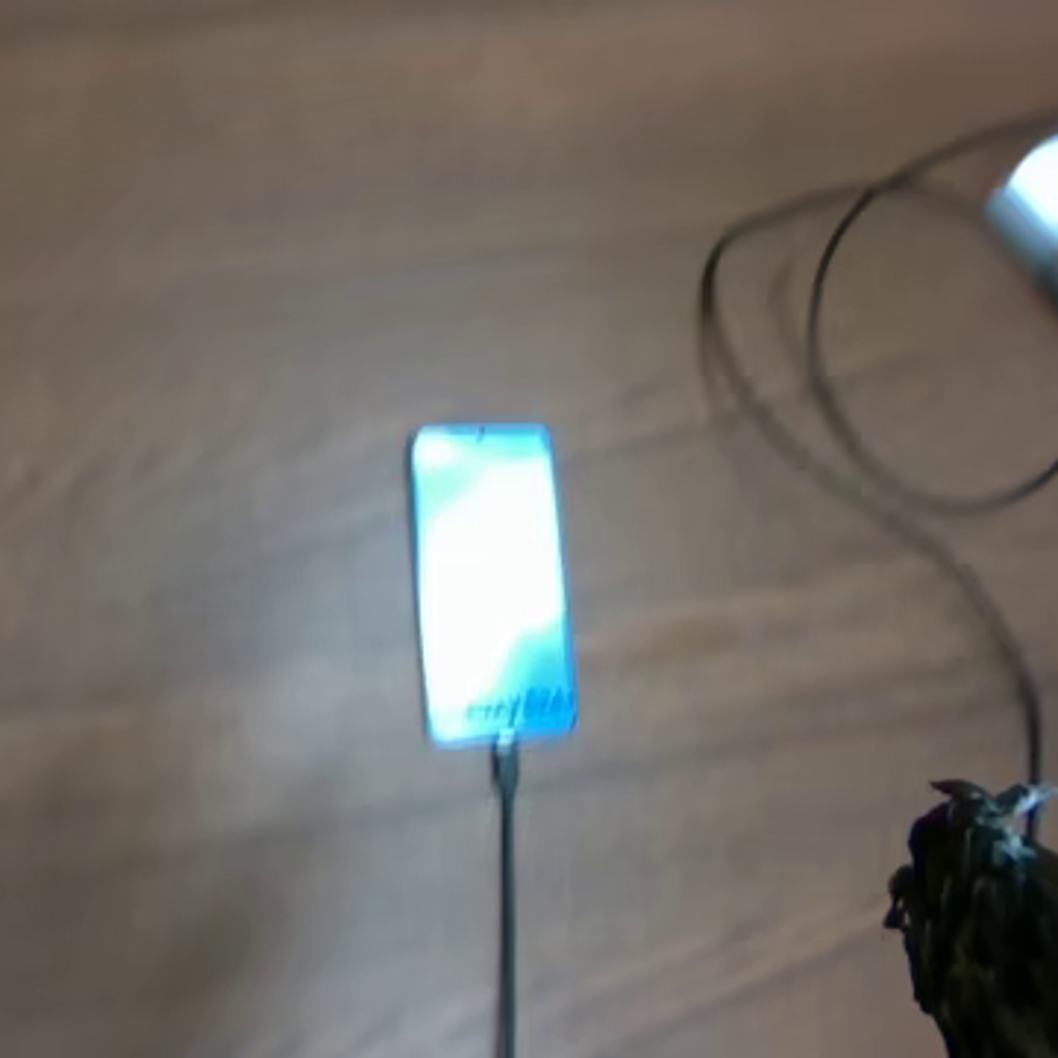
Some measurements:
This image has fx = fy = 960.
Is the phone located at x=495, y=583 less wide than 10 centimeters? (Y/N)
Y
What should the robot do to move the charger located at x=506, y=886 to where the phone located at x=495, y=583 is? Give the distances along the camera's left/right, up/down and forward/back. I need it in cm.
left: 0.3 centimeters; up: 14.5 centimeters; forward: 2.5 centimeters
